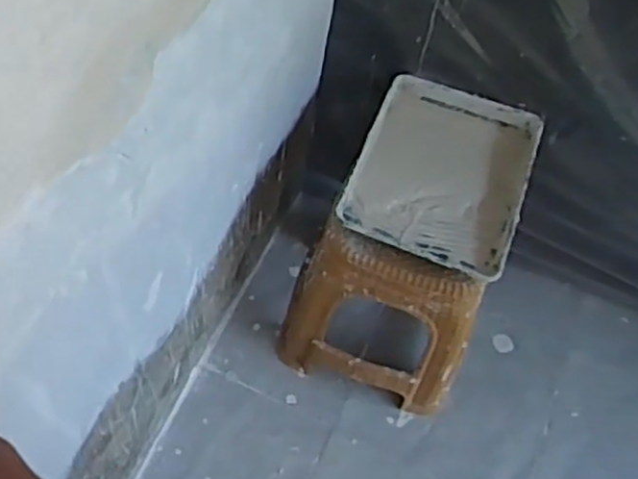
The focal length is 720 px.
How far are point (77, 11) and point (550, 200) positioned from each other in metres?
1.114

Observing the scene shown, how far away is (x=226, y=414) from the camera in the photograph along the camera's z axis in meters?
1.455

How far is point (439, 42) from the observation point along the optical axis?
1.227 metres

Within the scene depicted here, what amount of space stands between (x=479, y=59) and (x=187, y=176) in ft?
1.914

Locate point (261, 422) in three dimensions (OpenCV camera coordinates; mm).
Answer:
(-116, 361, 1463)

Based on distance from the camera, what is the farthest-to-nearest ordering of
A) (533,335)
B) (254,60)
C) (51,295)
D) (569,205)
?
(533,335) > (569,205) > (254,60) > (51,295)

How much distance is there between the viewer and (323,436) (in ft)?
4.780

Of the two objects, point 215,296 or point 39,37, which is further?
point 215,296

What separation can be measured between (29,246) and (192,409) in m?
0.918

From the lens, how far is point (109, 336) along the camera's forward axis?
0.895 m

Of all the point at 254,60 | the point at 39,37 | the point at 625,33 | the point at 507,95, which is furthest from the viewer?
the point at 507,95

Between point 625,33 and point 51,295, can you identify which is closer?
point 51,295

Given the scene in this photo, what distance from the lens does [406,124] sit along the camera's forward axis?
127.9 cm

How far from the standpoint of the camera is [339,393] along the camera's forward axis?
1.497 metres

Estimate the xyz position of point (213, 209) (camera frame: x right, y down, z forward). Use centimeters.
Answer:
(-16.2, -4.7, 109.5)

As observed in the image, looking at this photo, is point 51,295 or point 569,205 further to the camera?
point 569,205

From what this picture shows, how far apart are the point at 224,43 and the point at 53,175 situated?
322 mm

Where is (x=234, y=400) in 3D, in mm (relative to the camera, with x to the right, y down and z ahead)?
(-172, 322, 1473)

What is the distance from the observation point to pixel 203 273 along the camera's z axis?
3.952 ft

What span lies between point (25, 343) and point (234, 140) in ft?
1.538

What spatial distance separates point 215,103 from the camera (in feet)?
2.931

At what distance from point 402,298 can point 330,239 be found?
15.5 centimetres

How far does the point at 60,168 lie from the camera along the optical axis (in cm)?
58.4
